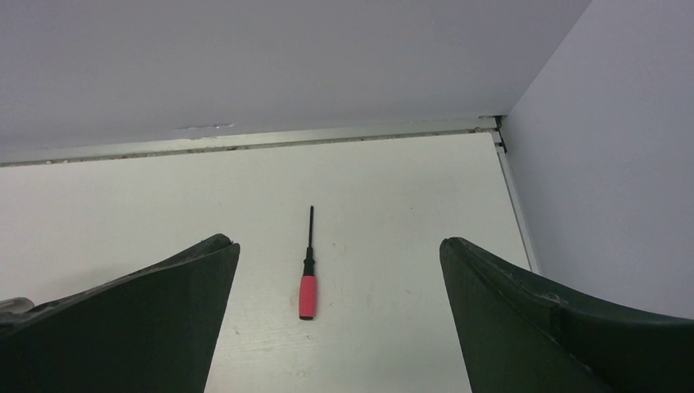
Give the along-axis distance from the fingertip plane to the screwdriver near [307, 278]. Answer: 13.8 centimeters
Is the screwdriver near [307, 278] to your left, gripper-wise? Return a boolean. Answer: true
